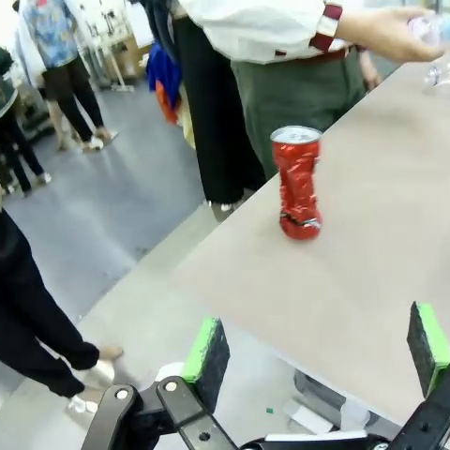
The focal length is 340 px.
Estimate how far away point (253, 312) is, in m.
0.349
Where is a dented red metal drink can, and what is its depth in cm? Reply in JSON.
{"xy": [296, 182], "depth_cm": 35.8}
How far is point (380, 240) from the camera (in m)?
0.384
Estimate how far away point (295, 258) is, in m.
0.391
